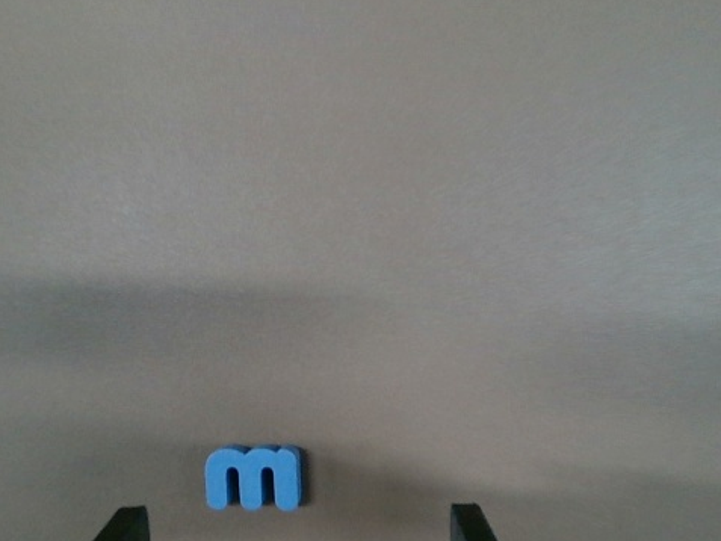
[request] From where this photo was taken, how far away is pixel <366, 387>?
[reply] 222 millimetres
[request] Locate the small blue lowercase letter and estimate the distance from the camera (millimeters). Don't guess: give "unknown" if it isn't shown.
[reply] <254, 479>, 217 millimetres
